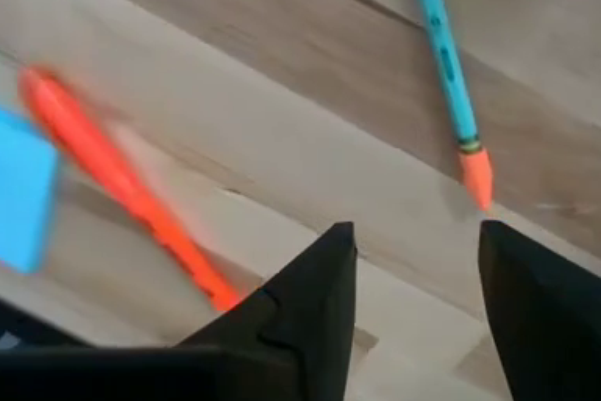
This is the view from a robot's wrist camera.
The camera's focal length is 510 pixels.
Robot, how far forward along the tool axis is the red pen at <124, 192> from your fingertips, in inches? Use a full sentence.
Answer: In the gripper's forward direction, the gap from the tips to the red pen at <124, 192> measures 4.0in.
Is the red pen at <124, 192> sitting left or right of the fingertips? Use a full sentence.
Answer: For alignment with the red pen at <124, 192>, the direction of travel is left.
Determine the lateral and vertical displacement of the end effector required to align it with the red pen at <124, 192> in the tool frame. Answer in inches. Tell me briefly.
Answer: You'd move 4.7in to the left and 1.4in down.
